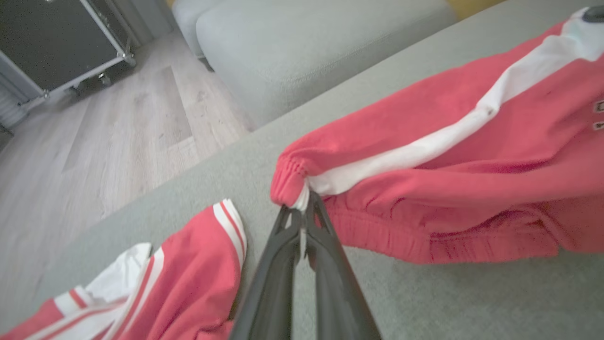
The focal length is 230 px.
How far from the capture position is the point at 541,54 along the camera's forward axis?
0.470 feet

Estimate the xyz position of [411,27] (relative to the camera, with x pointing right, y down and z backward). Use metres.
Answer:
(0.260, -0.365, -0.537)

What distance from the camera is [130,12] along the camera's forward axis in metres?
2.52

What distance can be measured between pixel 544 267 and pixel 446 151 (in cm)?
11.0

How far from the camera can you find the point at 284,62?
52.2 centimetres

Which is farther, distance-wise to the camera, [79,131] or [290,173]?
[79,131]

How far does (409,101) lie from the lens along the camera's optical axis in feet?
0.46

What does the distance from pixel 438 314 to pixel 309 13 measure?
0.75 metres

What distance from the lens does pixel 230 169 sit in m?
0.29

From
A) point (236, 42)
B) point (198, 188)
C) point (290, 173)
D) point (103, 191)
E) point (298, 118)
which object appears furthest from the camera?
point (103, 191)

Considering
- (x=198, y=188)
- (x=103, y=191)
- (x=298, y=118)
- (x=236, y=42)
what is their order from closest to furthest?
(x=198, y=188)
(x=298, y=118)
(x=236, y=42)
(x=103, y=191)

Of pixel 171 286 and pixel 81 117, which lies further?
pixel 81 117

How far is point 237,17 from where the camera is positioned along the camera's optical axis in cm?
84.9

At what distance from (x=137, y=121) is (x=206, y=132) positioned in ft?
2.01

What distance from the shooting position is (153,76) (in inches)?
71.41

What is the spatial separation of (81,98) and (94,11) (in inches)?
29.44

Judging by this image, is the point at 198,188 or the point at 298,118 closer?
the point at 198,188

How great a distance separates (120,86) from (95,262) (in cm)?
223.2

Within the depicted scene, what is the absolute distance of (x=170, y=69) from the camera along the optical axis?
5.980 feet

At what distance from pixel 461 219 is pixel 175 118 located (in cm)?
142.2

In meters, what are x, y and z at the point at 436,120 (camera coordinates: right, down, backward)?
(0.082, -0.037, -0.139)

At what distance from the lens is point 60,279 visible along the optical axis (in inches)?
10.19

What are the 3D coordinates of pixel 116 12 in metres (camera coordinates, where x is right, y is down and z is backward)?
(-2.061, -1.864, -2.422)
